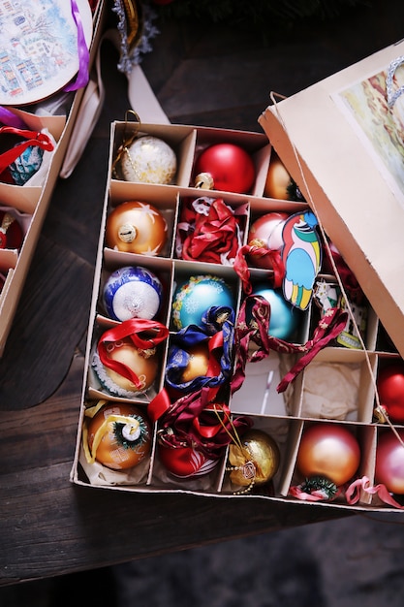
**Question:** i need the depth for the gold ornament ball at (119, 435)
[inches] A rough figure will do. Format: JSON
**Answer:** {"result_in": 41}

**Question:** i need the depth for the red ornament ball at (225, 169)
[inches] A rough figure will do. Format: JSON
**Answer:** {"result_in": 44}

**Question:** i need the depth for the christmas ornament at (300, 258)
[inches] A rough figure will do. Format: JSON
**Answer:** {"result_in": 42}

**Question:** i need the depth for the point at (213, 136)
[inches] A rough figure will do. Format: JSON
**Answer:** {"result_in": 45}

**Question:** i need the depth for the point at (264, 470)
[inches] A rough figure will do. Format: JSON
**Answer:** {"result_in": 42}

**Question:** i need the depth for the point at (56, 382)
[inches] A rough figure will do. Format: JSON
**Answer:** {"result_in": 45}

